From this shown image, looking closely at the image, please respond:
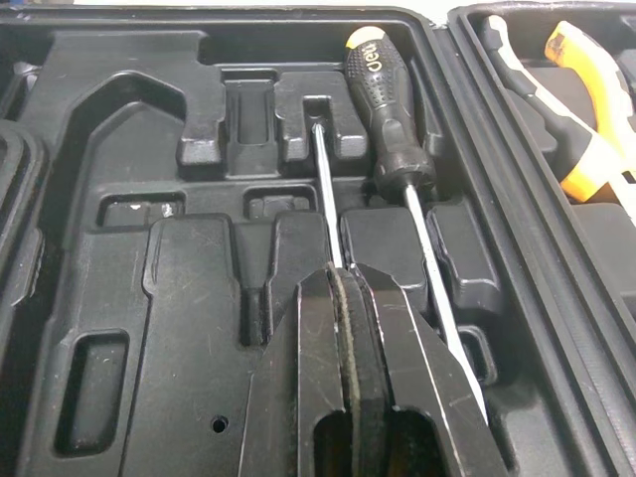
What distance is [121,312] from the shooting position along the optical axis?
113 millimetres

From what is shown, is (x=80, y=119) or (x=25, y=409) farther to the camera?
(x=80, y=119)

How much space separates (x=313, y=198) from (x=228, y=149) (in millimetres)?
37

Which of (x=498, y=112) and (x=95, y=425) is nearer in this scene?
(x=95, y=425)

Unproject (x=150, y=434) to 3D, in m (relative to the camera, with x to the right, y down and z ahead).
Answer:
(-0.037, 0.043, 0.086)

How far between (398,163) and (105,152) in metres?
0.11

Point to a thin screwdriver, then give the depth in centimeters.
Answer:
(323,183), 13.0 centimeters

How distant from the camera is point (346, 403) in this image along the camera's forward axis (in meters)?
0.06

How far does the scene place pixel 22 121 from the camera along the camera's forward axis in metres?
0.13

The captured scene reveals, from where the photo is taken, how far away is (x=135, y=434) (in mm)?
85

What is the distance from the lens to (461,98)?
14.3cm

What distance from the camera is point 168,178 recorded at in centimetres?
14.0

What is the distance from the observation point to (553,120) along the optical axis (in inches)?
5.43

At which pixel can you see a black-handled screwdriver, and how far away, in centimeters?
(383, 94), 14.4 centimeters

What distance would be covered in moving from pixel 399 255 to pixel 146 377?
0.242 feet

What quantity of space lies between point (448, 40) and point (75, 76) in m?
0.15

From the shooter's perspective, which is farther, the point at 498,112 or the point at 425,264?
the point at 498,112

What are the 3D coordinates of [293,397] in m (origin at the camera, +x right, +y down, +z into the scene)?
(-0.004, 0.024, 0.060)

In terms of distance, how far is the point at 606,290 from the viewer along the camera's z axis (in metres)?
0.10
